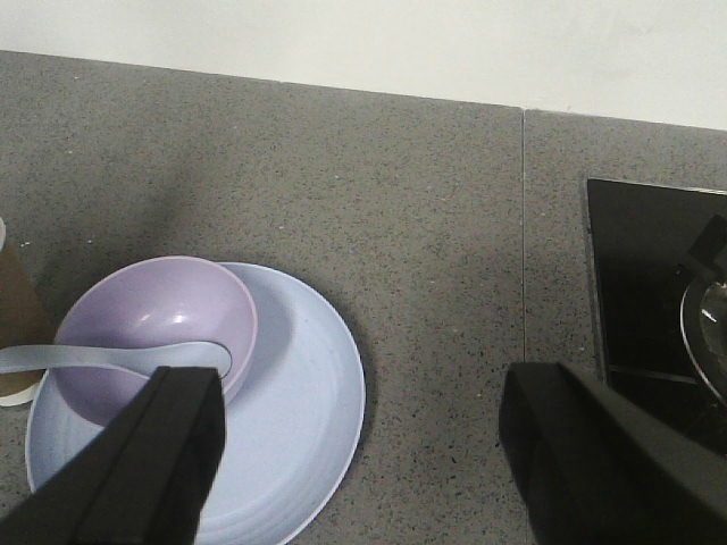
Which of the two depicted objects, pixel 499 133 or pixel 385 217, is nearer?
pixel 385 217

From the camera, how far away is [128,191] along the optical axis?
21.07 inches

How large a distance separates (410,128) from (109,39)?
1.171 feet

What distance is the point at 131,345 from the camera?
0.417m

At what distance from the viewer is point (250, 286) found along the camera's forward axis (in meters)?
0.441

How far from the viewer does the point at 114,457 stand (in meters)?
0.082

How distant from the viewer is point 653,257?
1.611 ft

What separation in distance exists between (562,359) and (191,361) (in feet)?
0.914

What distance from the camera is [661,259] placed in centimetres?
48.9

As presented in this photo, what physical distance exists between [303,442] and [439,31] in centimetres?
41.0

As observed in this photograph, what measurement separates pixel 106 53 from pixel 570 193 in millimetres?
537

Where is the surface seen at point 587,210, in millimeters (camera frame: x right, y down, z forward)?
(205, -42, 527)

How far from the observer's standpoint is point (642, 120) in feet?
1.990

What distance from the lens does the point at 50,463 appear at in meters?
0.367

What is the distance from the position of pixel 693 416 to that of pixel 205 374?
0.409 metres

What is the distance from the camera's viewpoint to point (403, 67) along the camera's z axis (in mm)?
603

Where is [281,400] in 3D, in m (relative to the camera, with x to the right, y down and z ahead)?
(-0.061, 0.103, 0.400)

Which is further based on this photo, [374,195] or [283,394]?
[374,195]

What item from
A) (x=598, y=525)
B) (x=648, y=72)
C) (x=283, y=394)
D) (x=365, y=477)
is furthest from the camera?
(x=648, y=72)

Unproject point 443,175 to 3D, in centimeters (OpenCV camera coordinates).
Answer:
(7.5, -7.8, 55.2)

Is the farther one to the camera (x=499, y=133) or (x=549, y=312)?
(x=499, y=133)

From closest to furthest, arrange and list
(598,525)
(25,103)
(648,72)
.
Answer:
(598,525)
(648,72)
(25,103)

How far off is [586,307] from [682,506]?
0.419 metres
